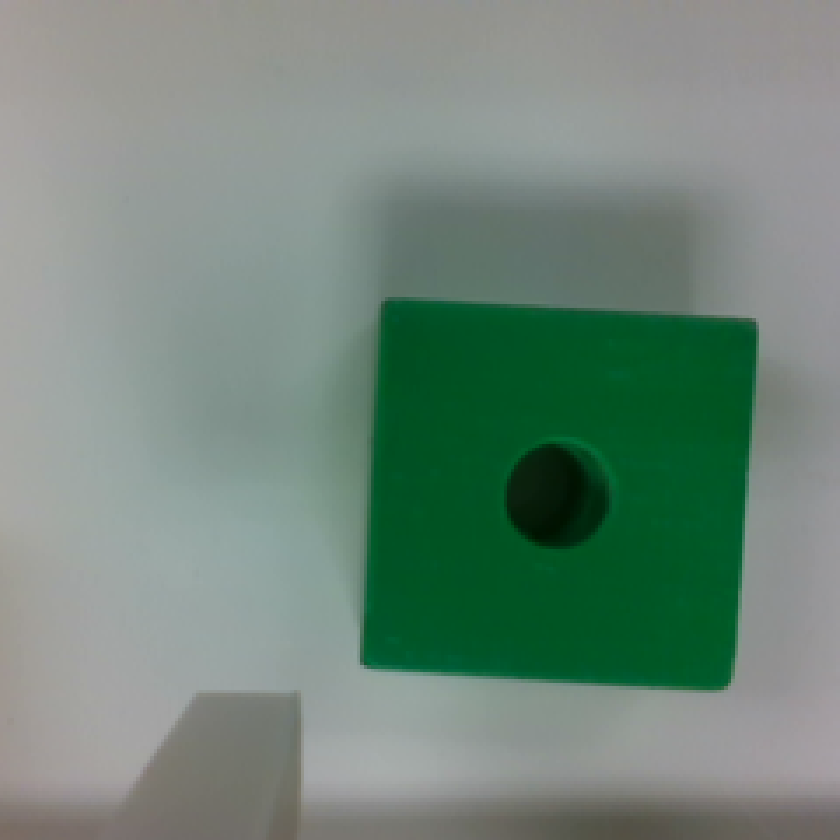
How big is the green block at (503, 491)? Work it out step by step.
Physical span ≈ 5.9 cm
Edges: (371, 484), (742, 505)
Span in the image = √((742 - 371)² + (505 - 484)²) = 372 px
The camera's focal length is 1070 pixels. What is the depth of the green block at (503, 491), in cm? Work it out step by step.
Depth = focal length × physical span / span in the image = 1070 × 5.9 / 372 = 17.0 cm
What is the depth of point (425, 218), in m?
0.199
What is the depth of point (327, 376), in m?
0.200
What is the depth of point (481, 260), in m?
0.199
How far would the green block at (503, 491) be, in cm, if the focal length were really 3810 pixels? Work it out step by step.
Depth = focal length × physical span / span in the image = 3810 × 5.9 / 372 = 60.4 cm
